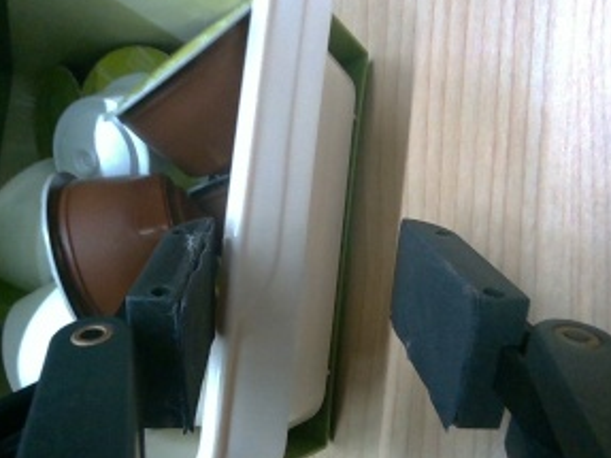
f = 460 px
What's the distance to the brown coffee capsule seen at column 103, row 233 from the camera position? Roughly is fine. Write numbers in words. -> Four inches
